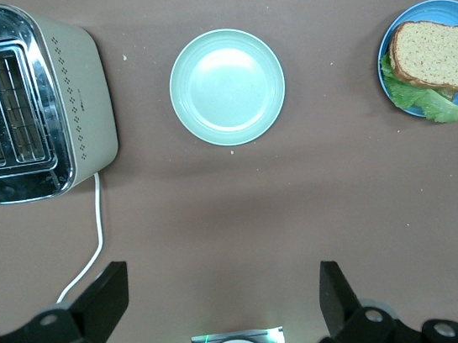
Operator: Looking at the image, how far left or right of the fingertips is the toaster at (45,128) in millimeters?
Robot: Left 245 millimetres.
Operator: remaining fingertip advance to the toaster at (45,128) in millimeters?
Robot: Approximately 252 millimetres.
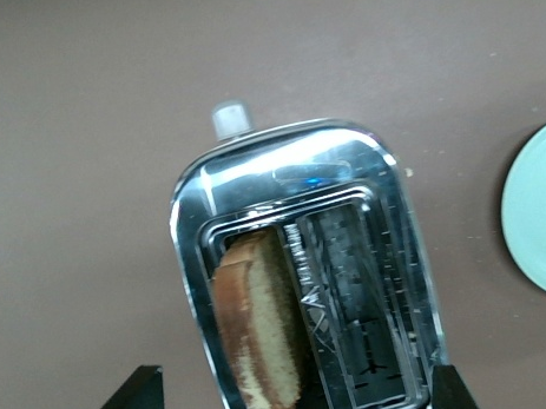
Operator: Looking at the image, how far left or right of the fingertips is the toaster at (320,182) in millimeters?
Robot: Right 5 millimetres.
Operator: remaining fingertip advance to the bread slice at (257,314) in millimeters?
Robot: Approximately 92 millimetres.
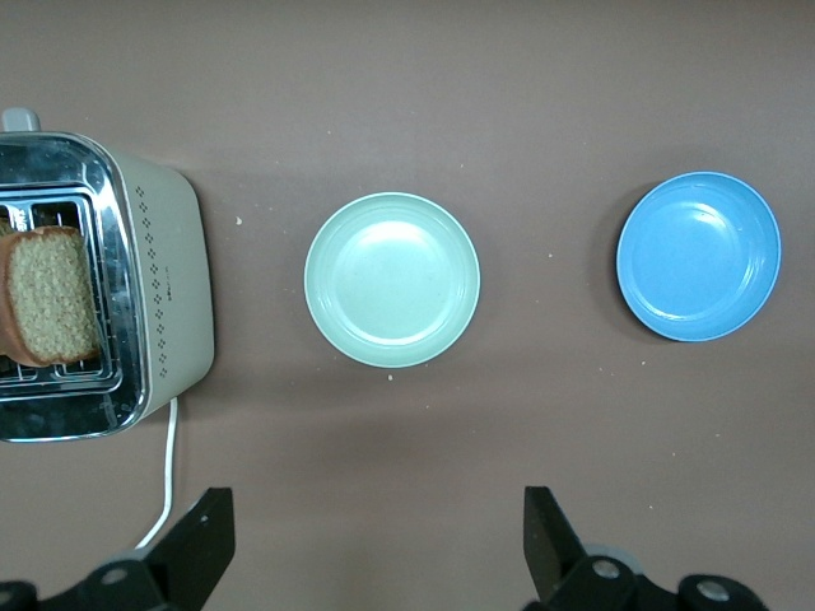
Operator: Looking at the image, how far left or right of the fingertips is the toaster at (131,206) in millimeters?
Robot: Left 220 millimetres.
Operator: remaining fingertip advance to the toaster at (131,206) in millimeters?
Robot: Approximately 249 millimetres.
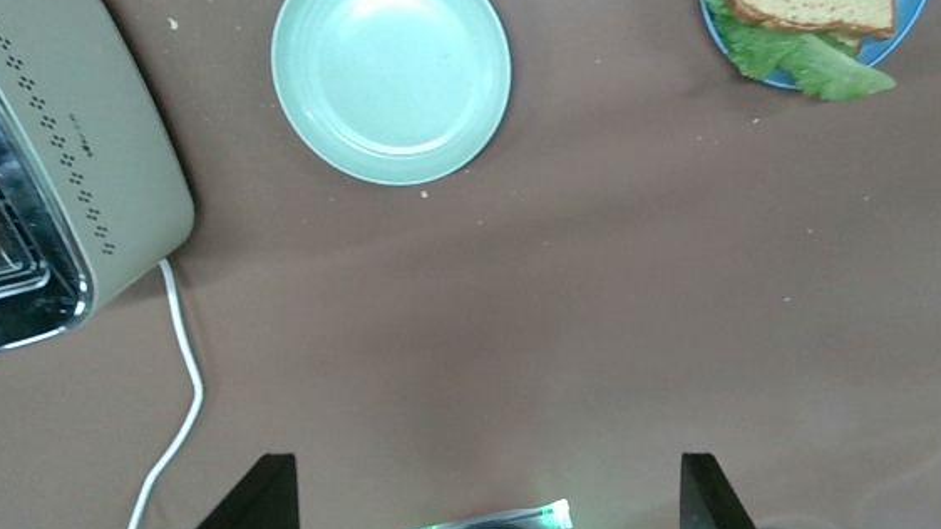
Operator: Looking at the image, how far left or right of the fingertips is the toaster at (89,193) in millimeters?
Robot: Left 299 millimetres.
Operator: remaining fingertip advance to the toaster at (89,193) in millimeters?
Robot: Approximately 288 millimetres.
